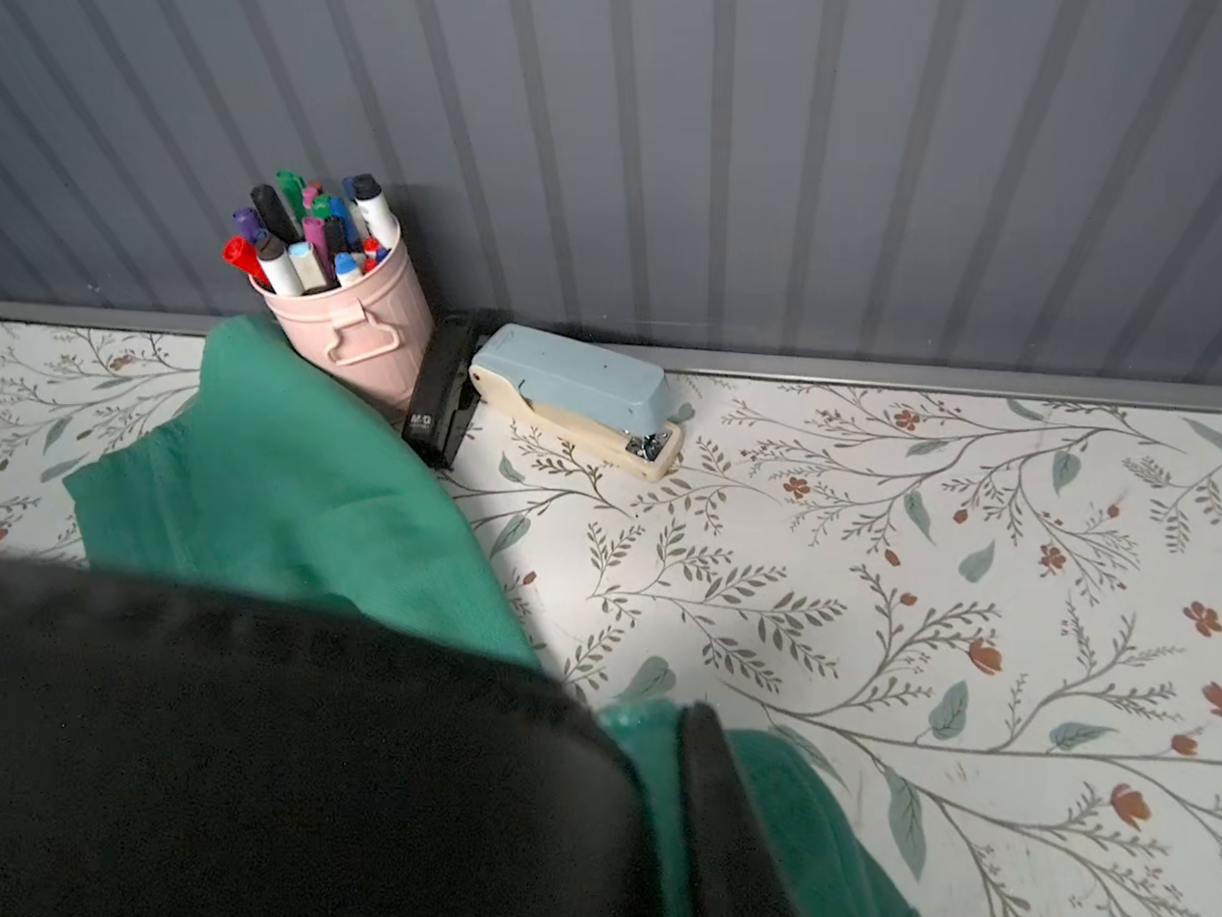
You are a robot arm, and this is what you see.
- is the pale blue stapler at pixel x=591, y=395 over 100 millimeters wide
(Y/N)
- N
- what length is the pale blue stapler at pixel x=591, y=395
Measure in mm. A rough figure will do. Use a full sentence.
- Measured along its longest side, the pale blue stapler at pixel x=591, y=395 is about 147 millimeters.
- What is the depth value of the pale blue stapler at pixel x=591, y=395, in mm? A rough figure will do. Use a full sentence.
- From the lens, the pale blue stapler at pixel x=591, y=395 is about 398 millimeters away.
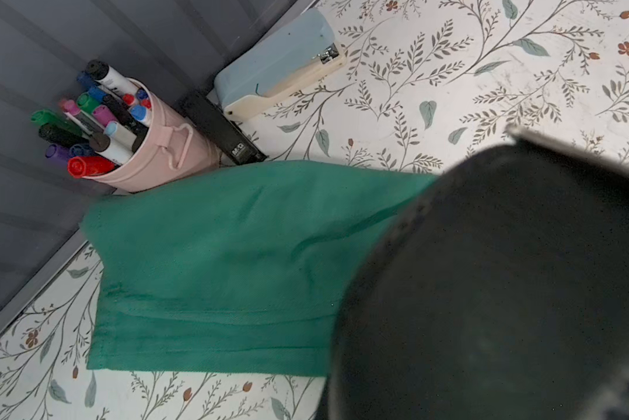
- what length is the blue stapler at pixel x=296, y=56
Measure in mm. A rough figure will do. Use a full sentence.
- Measured along its longest side, the blue stapler at pixel x=296, y=56 is about 143 millimeters.
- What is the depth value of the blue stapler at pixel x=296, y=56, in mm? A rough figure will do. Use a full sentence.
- From the lens, the blue stapler at pixel x=296, y=56 is about 418 millimeters away.
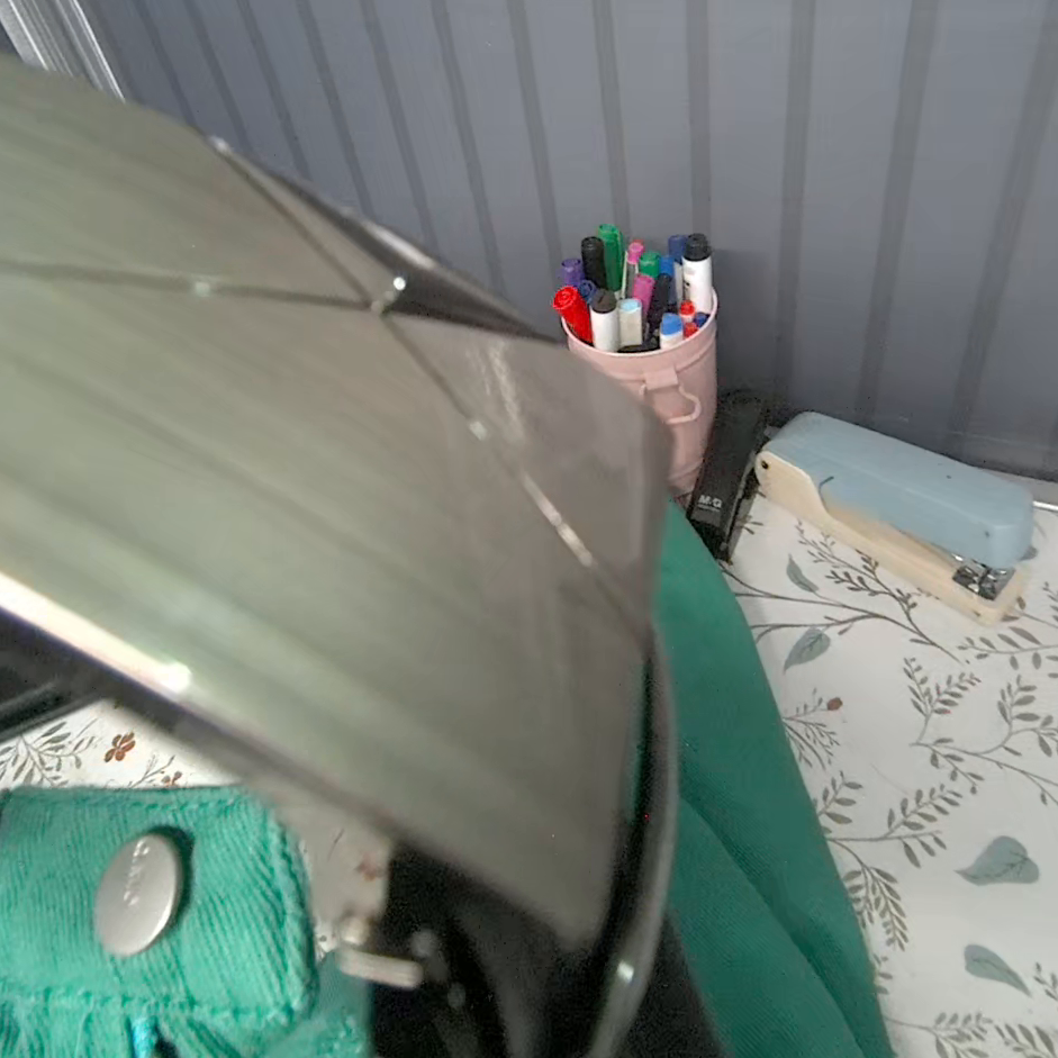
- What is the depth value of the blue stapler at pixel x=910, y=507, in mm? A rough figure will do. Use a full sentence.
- From the lens, the blue stapler at pixel x=910, y=507 is about 404 millimeters away.
